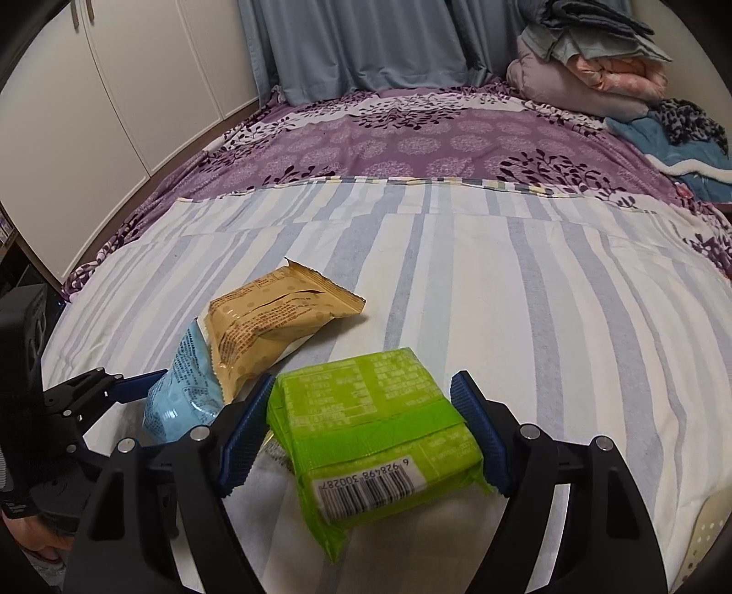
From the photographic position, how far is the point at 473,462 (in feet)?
0.239

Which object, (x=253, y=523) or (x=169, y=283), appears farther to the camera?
(x=169, y=283)

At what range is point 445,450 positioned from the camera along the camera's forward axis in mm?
76

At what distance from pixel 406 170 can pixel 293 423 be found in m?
0.494

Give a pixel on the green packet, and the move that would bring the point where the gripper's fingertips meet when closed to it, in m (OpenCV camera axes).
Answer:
[375, 429], offset (0.002, 0.003, -0.048)

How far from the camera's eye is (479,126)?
0.582 m

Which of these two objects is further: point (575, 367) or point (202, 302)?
point (202, 302)

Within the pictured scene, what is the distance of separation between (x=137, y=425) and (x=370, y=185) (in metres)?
0.461

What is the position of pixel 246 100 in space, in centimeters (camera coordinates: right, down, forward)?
(-54.1, -92.2, 96.1)

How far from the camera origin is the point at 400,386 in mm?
97

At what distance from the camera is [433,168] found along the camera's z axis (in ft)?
1.539

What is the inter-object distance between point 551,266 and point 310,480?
0.756ft

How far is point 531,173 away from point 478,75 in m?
0.821

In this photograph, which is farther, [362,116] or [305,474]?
[362,116]

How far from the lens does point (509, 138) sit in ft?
1.714

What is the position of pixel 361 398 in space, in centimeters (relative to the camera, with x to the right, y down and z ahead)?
(-0.1, 3.3, 9.1)

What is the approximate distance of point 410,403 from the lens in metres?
0.091

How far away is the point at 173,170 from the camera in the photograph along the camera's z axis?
0.729m
